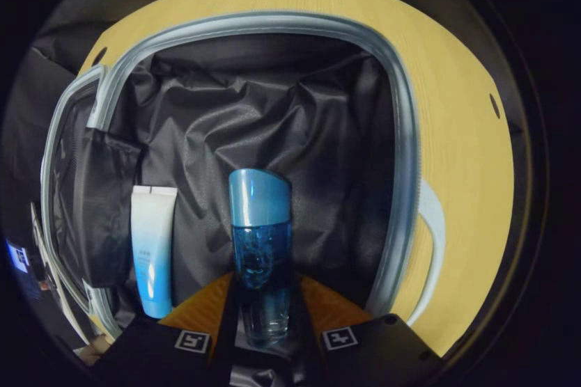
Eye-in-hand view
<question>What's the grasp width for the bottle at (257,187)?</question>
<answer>approximately 34 mm</answer>
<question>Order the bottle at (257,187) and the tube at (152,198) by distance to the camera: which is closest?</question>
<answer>the bottle</answer>
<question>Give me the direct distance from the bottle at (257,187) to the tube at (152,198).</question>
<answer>approximately 109 mm</answer>
